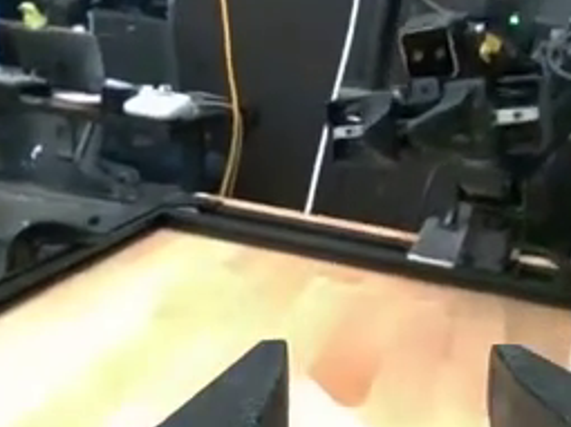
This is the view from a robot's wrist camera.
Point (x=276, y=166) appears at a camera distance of 127.0 inches.
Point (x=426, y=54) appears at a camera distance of 23.4 inches.
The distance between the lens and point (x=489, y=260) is 29.5 inches.
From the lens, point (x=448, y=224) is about 33.5 inches away.
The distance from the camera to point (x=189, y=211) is 34.4 inches.
